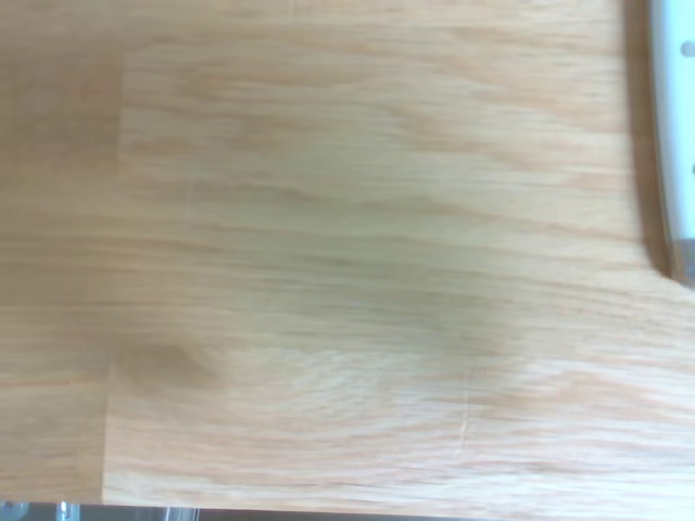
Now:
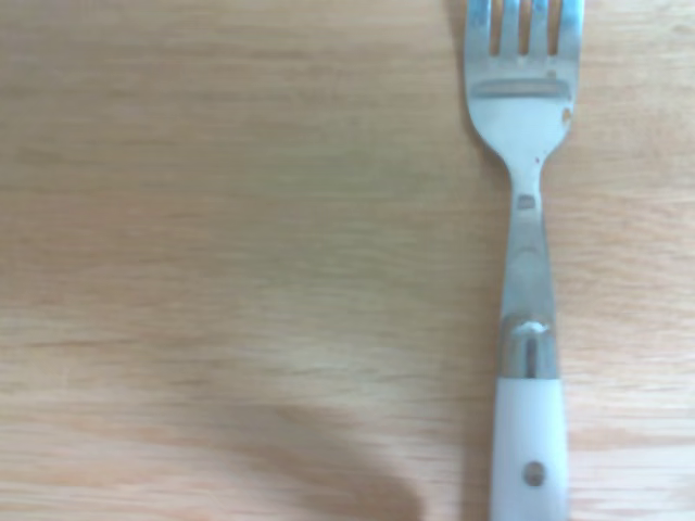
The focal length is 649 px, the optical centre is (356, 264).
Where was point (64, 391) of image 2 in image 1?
[289, 19]
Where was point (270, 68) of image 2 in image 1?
out of view
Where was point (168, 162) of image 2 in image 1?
out of view
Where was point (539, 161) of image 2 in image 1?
out of view
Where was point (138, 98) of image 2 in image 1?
out of view
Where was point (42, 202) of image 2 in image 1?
out of view
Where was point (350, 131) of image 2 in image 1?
out of view
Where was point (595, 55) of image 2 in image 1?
out of view
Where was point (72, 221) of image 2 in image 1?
out of view
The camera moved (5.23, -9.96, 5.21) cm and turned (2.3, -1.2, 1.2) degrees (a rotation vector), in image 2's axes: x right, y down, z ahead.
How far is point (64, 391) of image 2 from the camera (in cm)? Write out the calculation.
Same point in image 1: (289, 19)
Lens distortion: small
With the camera's turn undone = (289, 19) rotated by (-2.3, 1.2, -1.2) degrees = (299, 50)
Shift in y = 50 - 391 = -341 px
Pixels from centre = 50 - 264 = -214 px
Depth = (focal length * move down - pixels from centre * move ahead) / shift = (649 * (-9.96) - (-214) * 5.21) / (-341) = (-6464.04 - (-1114.94)) / (-341) = -5349.1 / (-341) = 15.7 cm
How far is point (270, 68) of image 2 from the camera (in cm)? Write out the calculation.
Same point in image 1: out of view, so can't triangulate
Depth: about 16.5 cm
